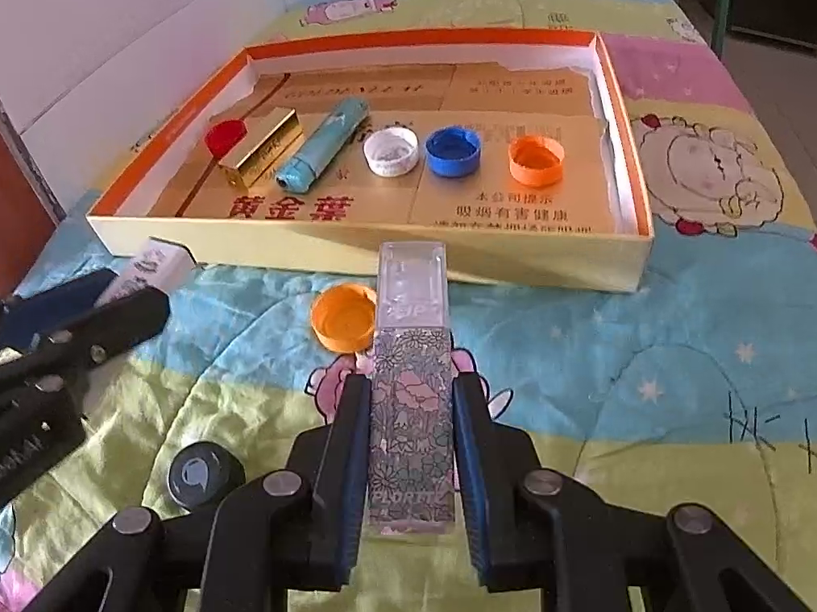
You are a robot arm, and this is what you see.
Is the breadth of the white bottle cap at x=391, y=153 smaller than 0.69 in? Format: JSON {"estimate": false}
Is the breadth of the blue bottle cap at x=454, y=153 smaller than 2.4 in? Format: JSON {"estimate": true}
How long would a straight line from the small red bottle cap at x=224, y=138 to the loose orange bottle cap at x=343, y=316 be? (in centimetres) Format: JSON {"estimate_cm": 18}
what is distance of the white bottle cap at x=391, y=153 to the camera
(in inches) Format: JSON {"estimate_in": 11}
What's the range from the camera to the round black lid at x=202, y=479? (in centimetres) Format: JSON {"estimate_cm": 16}
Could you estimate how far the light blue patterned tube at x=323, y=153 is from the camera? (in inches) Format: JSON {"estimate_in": 11}
